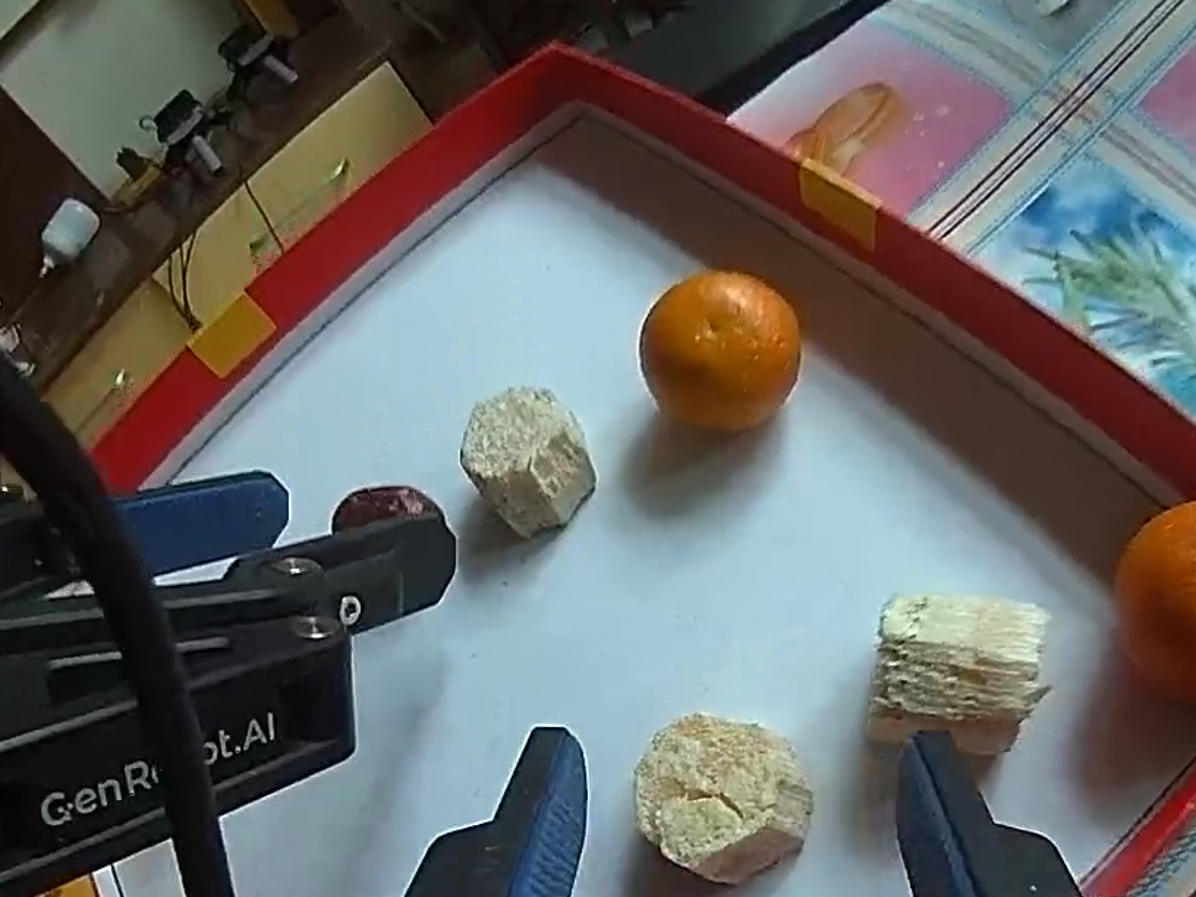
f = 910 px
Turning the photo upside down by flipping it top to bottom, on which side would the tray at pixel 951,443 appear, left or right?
Right
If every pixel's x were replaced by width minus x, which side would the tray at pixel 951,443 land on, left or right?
Left
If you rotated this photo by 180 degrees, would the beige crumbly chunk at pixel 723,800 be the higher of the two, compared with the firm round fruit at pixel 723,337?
Yes
